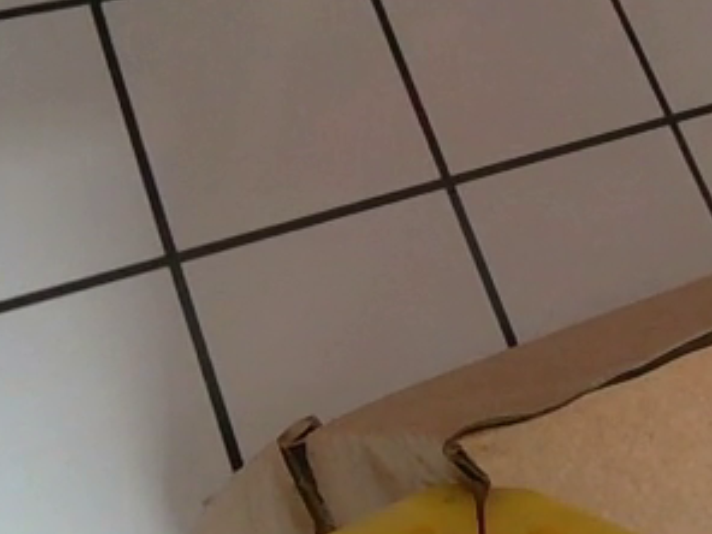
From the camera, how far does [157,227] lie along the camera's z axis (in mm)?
320

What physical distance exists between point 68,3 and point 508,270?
18.0cm

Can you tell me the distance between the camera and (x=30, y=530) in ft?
0.949

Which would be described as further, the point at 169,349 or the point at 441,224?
the point at 441,224

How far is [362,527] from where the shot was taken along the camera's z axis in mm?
84

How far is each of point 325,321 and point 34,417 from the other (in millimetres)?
92

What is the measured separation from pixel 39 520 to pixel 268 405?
72 millimetres

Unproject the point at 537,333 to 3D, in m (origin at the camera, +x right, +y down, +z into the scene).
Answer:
(0.064, 0.023, 0.332)

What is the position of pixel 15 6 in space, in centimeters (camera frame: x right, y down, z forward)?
(-11.6, -9.0, 33.4)

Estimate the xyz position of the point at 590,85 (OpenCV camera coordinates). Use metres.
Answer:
(0.093, -0.072, 0.365)

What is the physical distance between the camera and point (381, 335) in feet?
1.058

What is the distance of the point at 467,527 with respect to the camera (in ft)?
0.271

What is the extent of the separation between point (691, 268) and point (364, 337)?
0.129 m

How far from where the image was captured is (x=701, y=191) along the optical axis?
360mm

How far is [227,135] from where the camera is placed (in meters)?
0.333

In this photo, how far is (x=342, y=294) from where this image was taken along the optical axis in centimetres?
32.4

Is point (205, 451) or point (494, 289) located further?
point (494, 289)

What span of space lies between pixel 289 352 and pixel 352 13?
131 millimetres

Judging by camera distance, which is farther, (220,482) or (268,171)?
(268,171)

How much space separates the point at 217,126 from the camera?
334 mm

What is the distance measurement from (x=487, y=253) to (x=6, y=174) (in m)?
0.162
